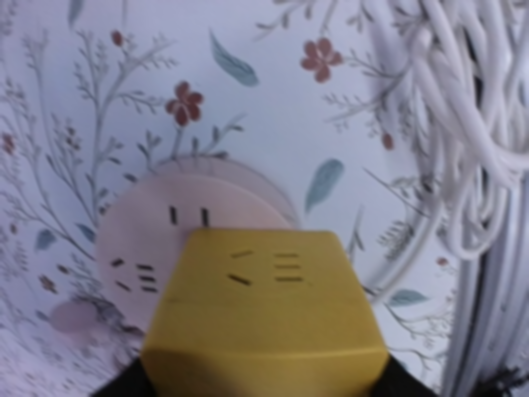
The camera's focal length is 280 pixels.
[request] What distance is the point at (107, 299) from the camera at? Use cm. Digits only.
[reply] 16.0
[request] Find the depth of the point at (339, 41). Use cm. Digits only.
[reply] 10.8
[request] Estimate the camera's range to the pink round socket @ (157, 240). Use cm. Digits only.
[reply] 10.9
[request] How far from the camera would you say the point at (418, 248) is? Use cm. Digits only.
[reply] 13.1
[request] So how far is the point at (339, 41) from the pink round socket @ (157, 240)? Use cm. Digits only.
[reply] 11.4
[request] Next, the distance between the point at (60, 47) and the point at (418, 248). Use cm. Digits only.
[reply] 21.4
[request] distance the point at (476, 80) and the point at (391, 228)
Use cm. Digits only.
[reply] 9.3
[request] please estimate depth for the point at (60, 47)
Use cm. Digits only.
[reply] 10.6
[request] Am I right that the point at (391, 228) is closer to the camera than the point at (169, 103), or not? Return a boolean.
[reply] False
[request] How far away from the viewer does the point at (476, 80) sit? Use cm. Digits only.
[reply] 10.9
